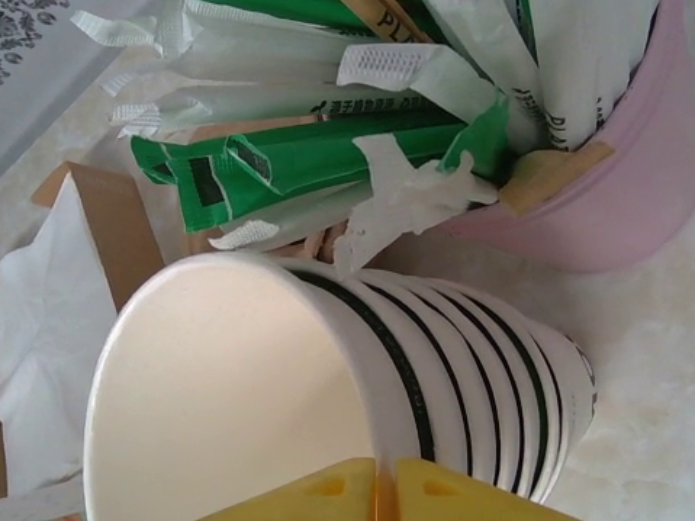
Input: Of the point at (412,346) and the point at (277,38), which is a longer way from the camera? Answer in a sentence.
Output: The point at (277,38) is the more distant one.
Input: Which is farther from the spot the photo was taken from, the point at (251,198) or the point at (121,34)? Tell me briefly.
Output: The point at (121,34), by depth.
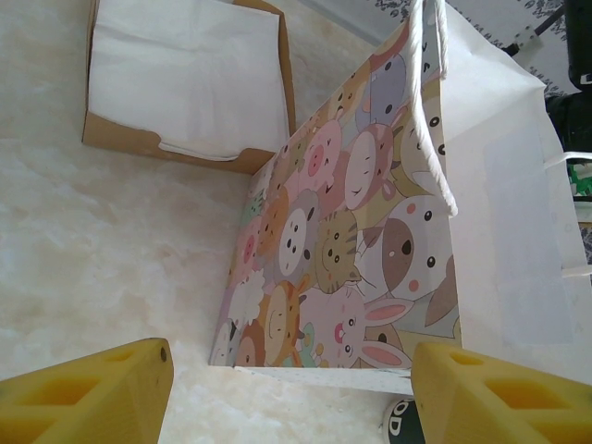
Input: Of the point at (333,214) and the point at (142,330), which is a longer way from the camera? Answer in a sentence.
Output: The point at (142,330) is the more distant one.
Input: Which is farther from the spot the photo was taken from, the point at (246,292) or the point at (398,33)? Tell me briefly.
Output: The point at (246,292), by depth.
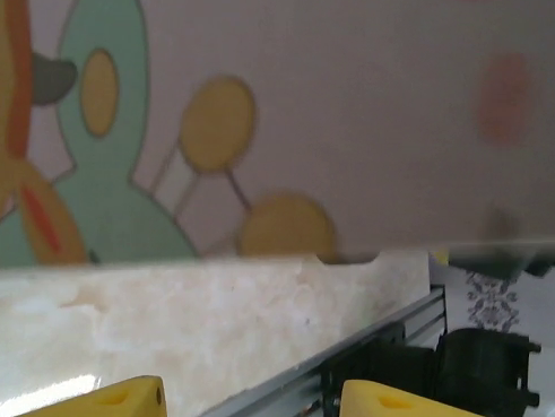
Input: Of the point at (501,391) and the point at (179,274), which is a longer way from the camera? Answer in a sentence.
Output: The point at (501,391) is the more distant one.
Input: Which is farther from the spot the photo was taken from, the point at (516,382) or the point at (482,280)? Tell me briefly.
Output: The point at (482,280), by depth.
